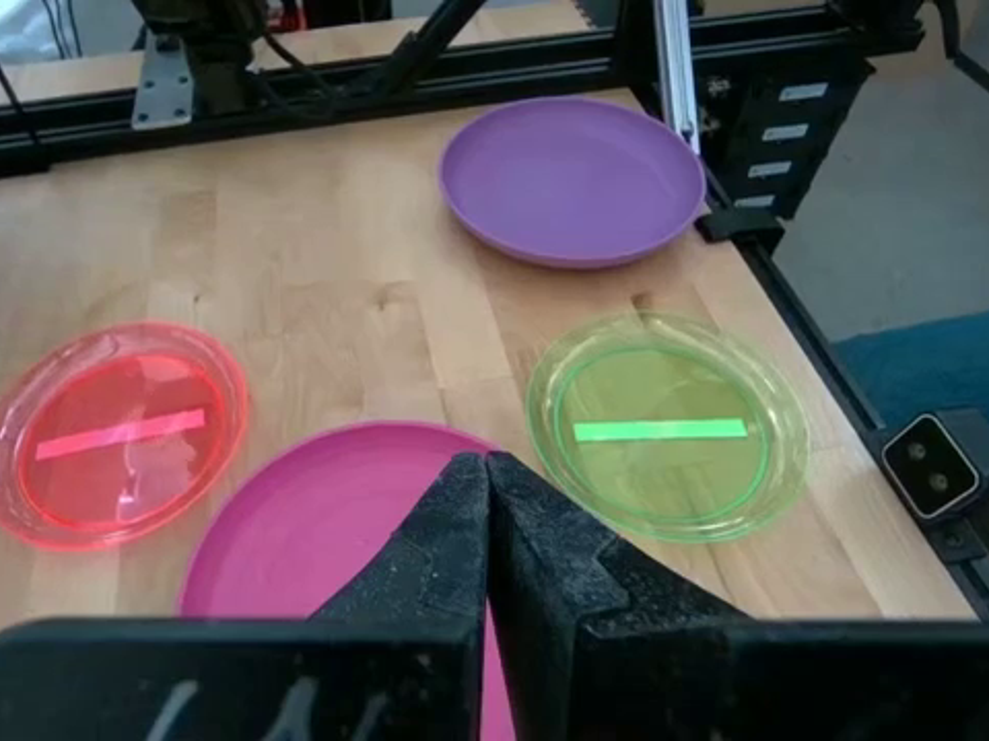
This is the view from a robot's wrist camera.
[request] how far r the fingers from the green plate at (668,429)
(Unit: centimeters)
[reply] about 31 centimeters
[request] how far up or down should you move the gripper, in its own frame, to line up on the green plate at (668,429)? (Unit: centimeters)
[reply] 10 centimeters down
